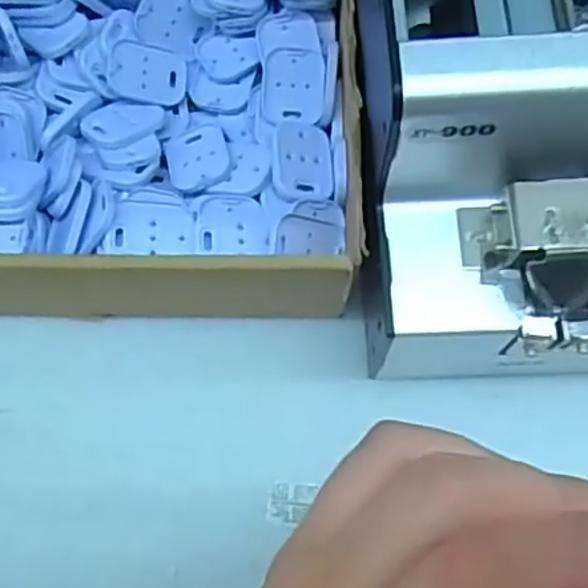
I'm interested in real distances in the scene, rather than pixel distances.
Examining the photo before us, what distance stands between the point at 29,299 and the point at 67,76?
116 millimetres

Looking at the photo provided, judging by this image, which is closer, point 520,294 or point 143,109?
point 520,294

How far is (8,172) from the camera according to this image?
0.341 metres

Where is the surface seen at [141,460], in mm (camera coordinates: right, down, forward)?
(-67, 73, 334)

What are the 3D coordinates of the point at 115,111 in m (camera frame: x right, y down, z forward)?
(-0.088, -0.090, 0.371)

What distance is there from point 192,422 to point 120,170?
12.2cm

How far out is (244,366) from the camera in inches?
13.68

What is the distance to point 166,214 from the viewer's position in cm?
33.7

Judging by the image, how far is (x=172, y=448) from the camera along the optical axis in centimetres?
33.5

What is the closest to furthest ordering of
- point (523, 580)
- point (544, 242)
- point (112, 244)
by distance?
1. point (523, 580)
2. point (544, 242)
3. point (112, 244)

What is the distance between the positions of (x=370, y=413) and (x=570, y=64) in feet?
0.555

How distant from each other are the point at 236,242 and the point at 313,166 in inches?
2.20

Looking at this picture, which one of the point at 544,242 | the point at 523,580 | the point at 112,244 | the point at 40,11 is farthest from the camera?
the point at 40,11

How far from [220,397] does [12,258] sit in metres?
0.109

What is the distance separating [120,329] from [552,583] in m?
0.245

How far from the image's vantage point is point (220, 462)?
0.334 m

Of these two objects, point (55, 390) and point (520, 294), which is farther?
point (55, 390)

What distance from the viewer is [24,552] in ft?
1.053

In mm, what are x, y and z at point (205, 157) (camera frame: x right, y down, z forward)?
(-43, -66, 365)

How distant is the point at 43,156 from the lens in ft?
1.187

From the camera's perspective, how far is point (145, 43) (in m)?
0.377

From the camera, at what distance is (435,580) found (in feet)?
0.493

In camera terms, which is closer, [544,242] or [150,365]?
[544,242]
